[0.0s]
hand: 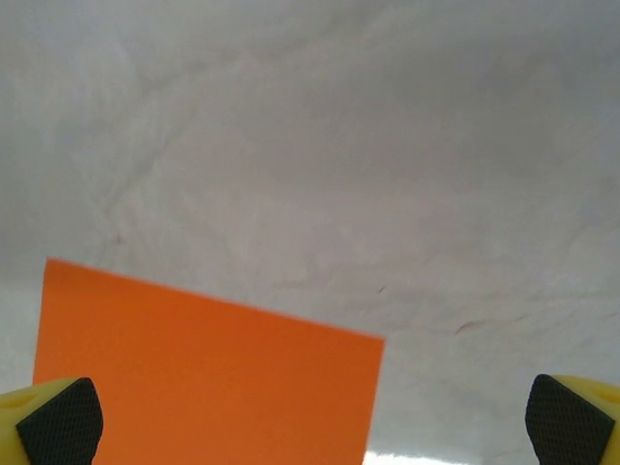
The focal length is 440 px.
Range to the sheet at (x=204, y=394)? Looks like 21.4 centimetres.
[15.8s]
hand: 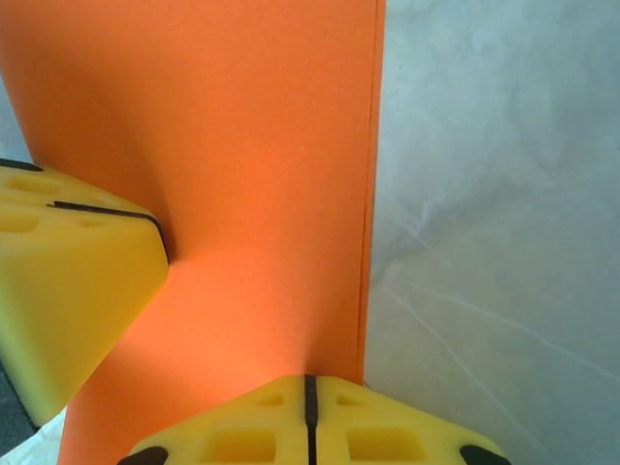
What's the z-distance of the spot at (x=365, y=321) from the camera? 8.0 centimetres from the camera.
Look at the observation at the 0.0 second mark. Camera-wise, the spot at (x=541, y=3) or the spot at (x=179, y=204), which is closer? The spot at (x=541, y=3), it seems.
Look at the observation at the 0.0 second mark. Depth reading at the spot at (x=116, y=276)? The spot at (x=116, y=276) sits about 22.9 centimetres away.
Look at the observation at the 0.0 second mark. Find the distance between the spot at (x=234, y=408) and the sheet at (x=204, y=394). About 1.7 centimetres, straight-line.
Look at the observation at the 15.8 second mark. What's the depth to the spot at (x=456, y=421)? Approximately 7.6 centimetres.
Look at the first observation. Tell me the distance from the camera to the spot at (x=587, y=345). 16.5 centimetres, roughly.
